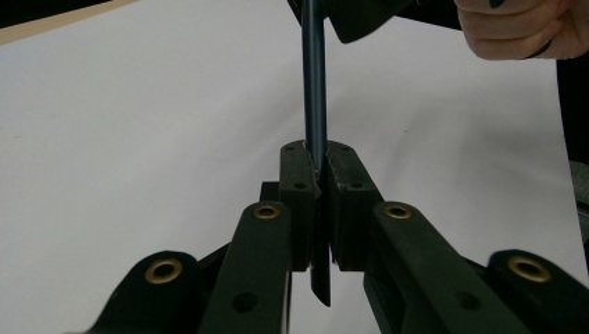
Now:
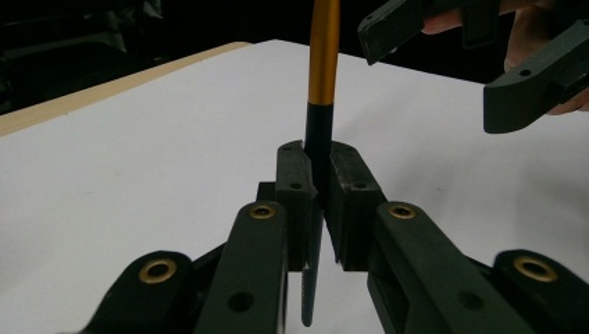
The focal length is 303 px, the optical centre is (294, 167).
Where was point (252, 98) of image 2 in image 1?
[209, 37]
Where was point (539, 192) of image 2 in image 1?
[502, 132]
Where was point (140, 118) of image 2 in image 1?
[79, 57]
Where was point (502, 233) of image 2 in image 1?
[464, 170]
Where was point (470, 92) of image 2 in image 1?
[442, 37]
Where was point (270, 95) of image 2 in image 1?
[229, 34]
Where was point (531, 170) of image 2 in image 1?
[496, 111]
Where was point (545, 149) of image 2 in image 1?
[510, 91]
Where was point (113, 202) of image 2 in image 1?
[45, 147]
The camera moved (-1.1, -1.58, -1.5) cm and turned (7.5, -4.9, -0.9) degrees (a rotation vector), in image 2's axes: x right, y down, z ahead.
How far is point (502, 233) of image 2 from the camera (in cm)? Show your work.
Same point in image 1: (464, 170)
Lens distortion: small
With the camera's turn undone = (464, 170) rotated by (-7.5, 4.9, 0.9) degrees = (502, 214)
Shift in y = 214 - 233 = -19 px
Pixels from centre = 214 - 167 = 47 px
Depth = (focal length * move down - pixels from centre * move ahead) / shift = (303 * (-1.58) - 47 * (-1.5)) / (-19) = (-478.74 - (-70.5)) / (-19) = -408.24 / (-19) = 21.5 cm
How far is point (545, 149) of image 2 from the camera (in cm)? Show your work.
Same point in image 1: (510, 91)
Lens distortion: small
With the camera's turn undone = (510, 91) rotated by (-7.5, 4.9, 0.9) degrees = (547, 132)
Shift in y = 132 - 149 = -17 px
Pixels from centre = 132 - 167 = -35 px
Depth = (focal length * move down - pixels from centre * move ahead) / shift = (303 * (-1.58) - (-35) * (-1.5)) / (-17) = (-478.74 - 52.5) / (-17) = -531.24 / (-17) = 31.2 cm
